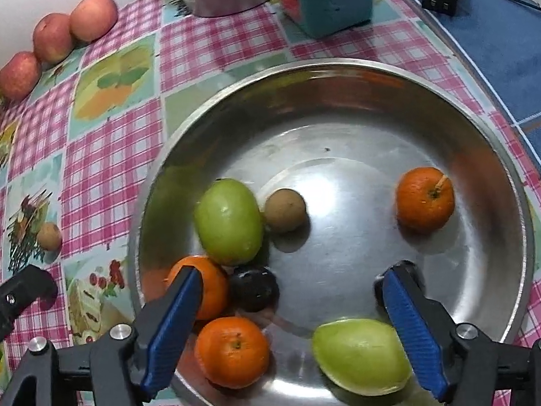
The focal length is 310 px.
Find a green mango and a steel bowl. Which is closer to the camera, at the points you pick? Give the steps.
Green mango: at (227, 216), depth ≈ 15.6 cm
Steel bowl: at (332, 130), depth ≈ 20.4 cm
Comparison: 15.6 < 20.4
Answer: green mango
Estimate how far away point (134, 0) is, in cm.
34.8
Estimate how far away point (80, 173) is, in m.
0.231
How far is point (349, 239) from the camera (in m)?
0.176
